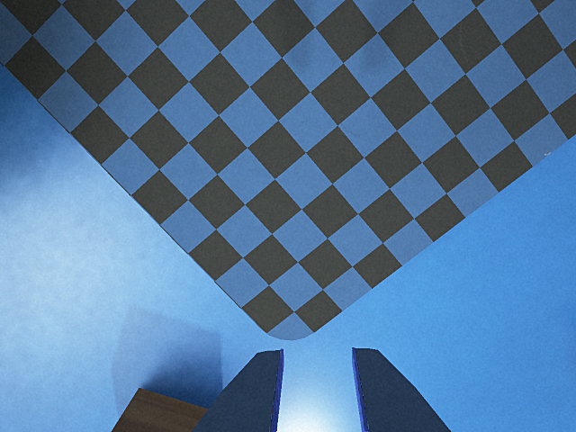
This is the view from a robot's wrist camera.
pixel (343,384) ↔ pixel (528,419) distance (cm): 9.0
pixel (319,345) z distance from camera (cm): 20.3
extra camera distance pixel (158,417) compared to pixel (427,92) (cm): 3.5
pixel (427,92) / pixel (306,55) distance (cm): 4.8
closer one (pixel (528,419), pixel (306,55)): pixel (306,55)
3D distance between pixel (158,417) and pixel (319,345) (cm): 7.7
